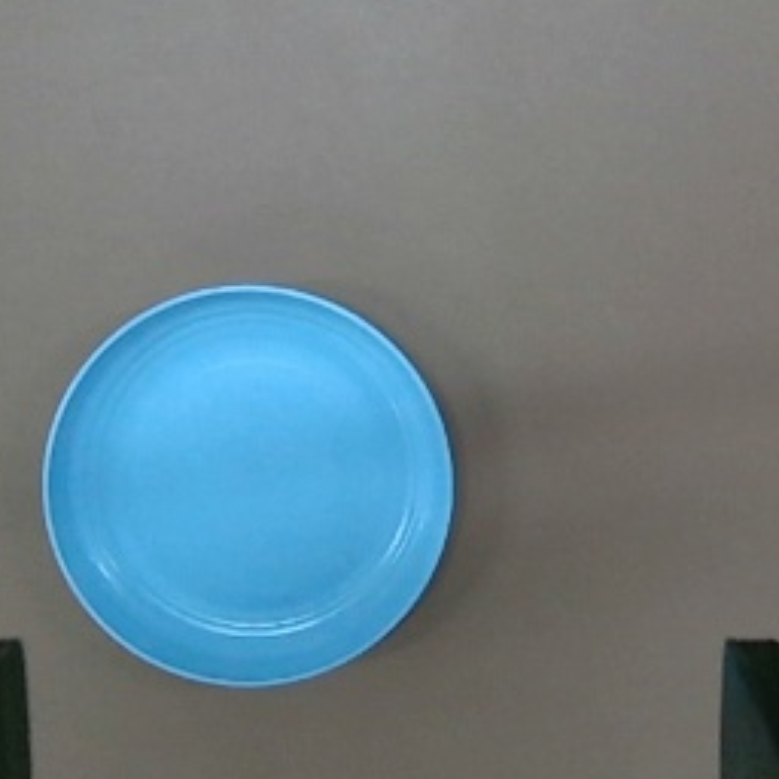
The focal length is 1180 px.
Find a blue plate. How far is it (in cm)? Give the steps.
Pixel: (244, 454)
Edge pixels: (44, 486), (451, 486)
Apparent span = 451 − 44 = 407 px
Actual span ≈ 19.9 cm
Depth = focal length × actual span / apparent span = 1180 × 19.9 / 407 = 57.7 cm
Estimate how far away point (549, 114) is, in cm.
59.5
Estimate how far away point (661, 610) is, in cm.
61.0
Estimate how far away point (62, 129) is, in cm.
58.5
